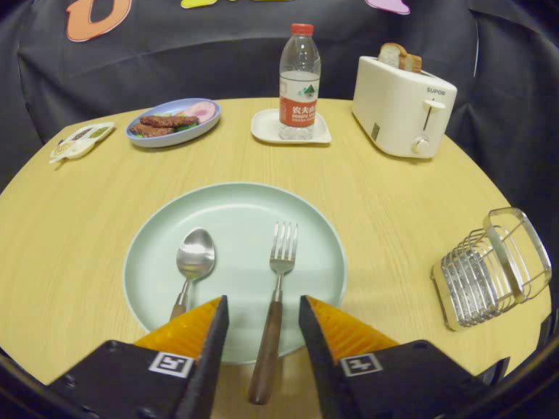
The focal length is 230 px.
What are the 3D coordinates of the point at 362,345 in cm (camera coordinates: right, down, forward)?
(3.8, 7.1, 8.3)

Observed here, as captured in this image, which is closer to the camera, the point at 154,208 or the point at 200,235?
the point at 200,235

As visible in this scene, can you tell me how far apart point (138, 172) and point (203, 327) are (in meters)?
0.326

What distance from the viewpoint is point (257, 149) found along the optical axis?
373 mm

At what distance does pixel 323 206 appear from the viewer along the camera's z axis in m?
0.285

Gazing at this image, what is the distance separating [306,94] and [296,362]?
0.377 metres

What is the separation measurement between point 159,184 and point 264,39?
569 millimetres

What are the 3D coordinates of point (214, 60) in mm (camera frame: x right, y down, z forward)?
(-185, -502, 532)

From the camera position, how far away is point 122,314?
0.553 feet

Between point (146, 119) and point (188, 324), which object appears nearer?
point (188, 324)

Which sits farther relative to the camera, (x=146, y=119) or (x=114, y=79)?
(x=114, y=79)

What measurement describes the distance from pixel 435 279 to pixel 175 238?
28.8 cm

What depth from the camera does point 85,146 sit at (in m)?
0.367

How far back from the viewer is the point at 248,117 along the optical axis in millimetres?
466

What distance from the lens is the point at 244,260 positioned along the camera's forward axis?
22.4cm

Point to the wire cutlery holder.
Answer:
[491,268]

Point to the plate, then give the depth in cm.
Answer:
[235,209], 26.7 cm

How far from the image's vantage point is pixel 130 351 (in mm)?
60

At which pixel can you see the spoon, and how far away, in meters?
(193, 263), 0.210 meters

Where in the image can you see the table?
(51, 252)

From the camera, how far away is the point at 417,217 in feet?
0.888
